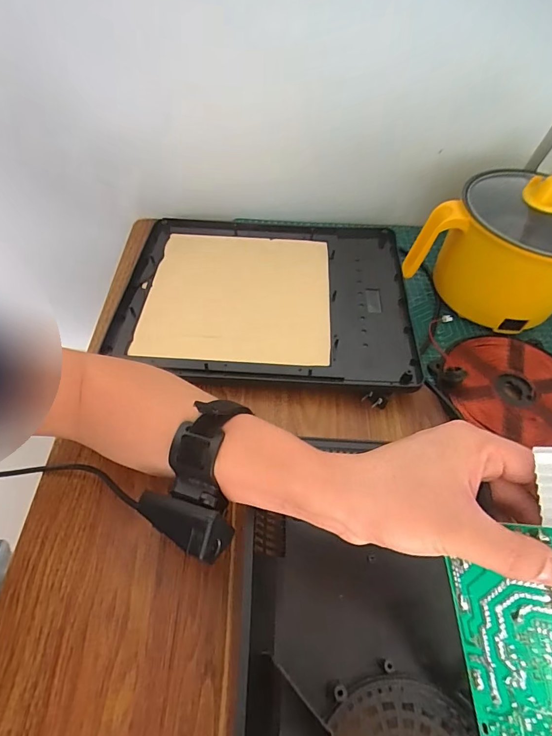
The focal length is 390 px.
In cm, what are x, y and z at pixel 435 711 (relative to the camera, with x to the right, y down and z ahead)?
(10.7, 23.1, 26.2)

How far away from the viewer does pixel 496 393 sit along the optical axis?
0.427 metres

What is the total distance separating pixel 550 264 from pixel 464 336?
11.7 centimetres

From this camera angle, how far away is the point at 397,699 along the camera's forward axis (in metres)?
0.264

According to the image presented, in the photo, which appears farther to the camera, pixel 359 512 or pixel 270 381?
pixel 270 381

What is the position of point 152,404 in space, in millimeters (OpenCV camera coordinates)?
(-91, 26, 287)

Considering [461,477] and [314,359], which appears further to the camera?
[314,359]

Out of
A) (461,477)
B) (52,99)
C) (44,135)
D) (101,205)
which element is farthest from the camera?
(101,205)

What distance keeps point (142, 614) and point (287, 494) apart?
0.529 ft

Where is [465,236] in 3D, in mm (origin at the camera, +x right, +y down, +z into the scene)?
(216, -149, 446)

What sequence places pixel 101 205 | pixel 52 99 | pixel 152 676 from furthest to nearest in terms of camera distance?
pixel 101 205 > pixel 52 99 > pixel 152 676

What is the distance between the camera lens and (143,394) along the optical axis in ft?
0.959

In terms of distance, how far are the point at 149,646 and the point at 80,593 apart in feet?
0.224

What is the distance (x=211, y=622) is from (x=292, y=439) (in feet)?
0.525

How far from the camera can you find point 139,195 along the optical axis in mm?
553

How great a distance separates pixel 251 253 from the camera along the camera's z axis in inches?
21.53

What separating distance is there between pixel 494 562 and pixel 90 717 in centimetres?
27.8

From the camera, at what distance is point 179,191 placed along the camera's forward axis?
518mm

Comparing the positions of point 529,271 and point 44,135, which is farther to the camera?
point 44,135

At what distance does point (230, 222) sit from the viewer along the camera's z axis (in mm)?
580

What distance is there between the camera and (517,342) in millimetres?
463

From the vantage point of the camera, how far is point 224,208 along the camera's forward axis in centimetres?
55.7

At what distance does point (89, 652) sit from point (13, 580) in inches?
3.30
